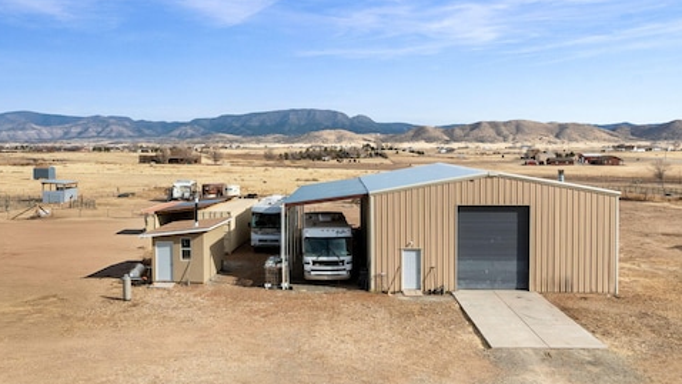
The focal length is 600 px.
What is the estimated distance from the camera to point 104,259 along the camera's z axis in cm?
2713

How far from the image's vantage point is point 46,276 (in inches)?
927

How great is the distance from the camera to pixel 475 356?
50.1ft

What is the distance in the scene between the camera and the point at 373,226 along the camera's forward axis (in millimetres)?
21174

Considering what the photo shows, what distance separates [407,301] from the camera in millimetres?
20137

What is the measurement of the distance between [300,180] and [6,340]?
188ft

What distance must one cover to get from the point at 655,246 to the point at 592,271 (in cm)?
1227

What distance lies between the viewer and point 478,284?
70.9ft

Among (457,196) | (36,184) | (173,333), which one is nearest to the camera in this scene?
(173,333)

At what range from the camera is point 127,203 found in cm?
4960

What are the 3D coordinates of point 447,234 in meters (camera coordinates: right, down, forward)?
(3.68, 1.49, 21.37)

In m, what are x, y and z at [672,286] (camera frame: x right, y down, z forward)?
(12.14, 3.44, 23.13)

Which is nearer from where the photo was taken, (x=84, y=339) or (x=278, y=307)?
(x=84, y=339)

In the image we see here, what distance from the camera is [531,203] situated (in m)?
21.5

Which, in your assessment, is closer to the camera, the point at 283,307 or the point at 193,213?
the point at 283,307

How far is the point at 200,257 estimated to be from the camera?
22.5 metres

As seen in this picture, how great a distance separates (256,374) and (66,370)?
4435 mm

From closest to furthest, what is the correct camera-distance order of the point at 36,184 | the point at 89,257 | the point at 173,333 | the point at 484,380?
1. the point at 484,380
2. the point at 173,333
3. the point at 89,257
4. the point at 36,184

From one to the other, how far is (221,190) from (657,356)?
4135 centimetres

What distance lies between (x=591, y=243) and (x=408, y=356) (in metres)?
9.62

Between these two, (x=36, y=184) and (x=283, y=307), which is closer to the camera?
(x=283, y=307)

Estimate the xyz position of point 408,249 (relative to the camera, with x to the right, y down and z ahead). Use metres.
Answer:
(2.33, 1.98, 21.25)

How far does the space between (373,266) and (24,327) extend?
11.2 metres
